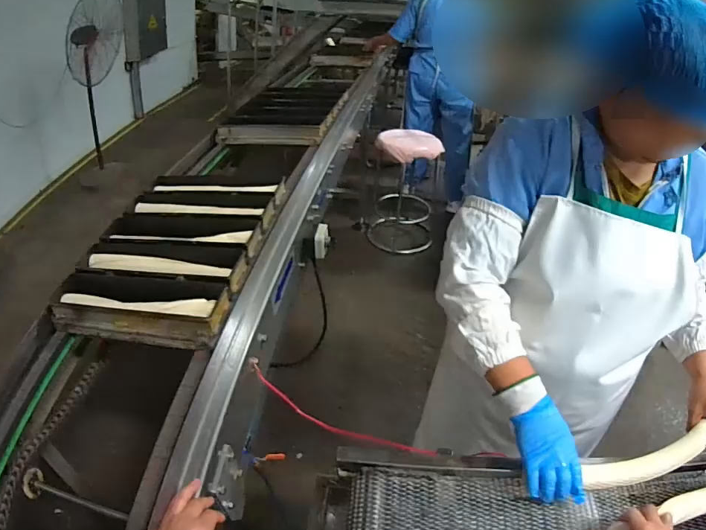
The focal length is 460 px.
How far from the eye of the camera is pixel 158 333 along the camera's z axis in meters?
0.73

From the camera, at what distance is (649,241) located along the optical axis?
54.7 centimetres

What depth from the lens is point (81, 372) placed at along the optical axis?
886 millimetres

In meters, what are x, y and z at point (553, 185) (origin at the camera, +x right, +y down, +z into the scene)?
(0.266, -0.112, 0.571)

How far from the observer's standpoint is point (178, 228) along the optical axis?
93.5cm

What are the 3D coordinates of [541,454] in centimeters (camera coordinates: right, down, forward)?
(24.7, 25.3, 53.5)

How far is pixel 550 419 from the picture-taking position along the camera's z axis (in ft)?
1.85

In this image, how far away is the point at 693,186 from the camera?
0.55 meters

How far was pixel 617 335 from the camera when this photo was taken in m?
0.59

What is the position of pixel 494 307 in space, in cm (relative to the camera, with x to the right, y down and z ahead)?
(19.3, 5.7, 60.4)

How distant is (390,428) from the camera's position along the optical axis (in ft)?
5.68

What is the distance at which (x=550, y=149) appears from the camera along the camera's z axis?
22.17 inches
